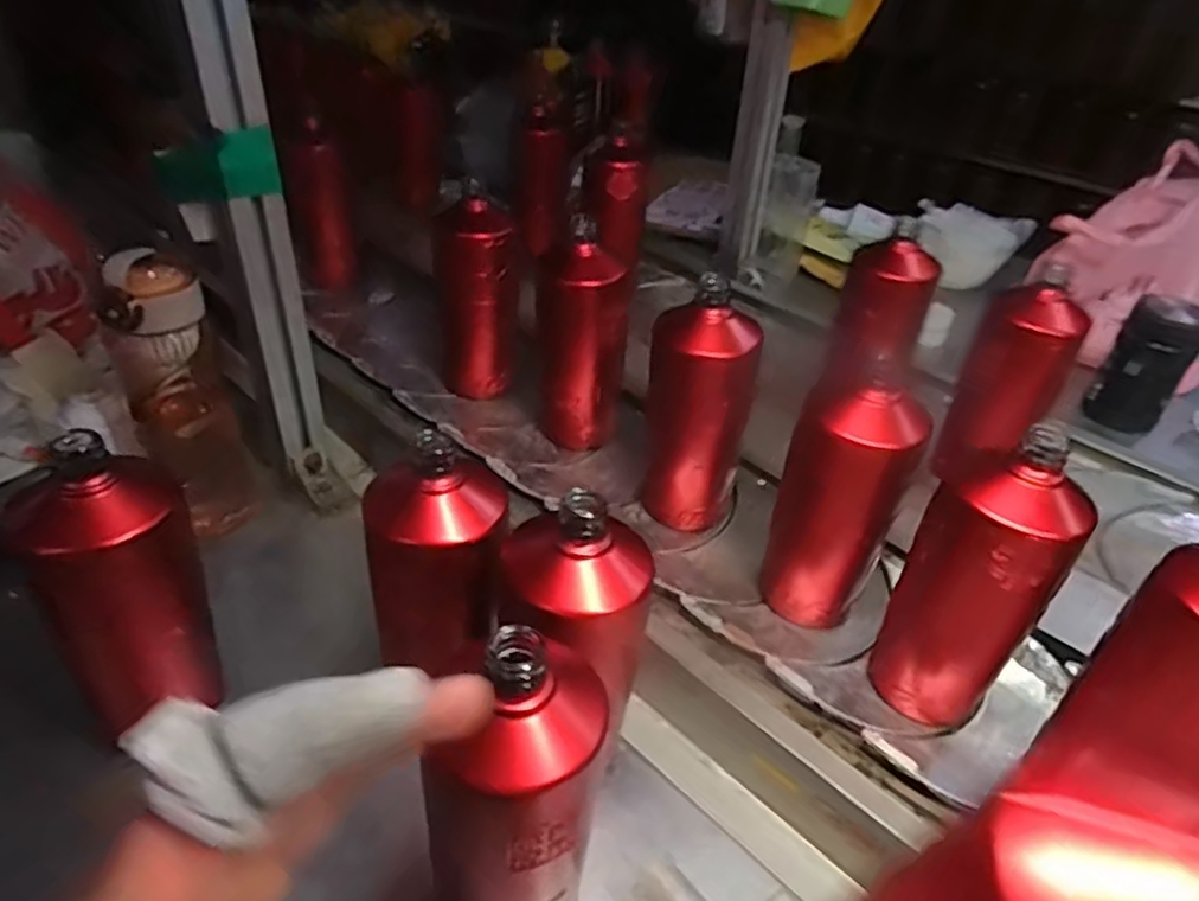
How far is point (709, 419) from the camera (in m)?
0.582
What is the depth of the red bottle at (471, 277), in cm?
74.8
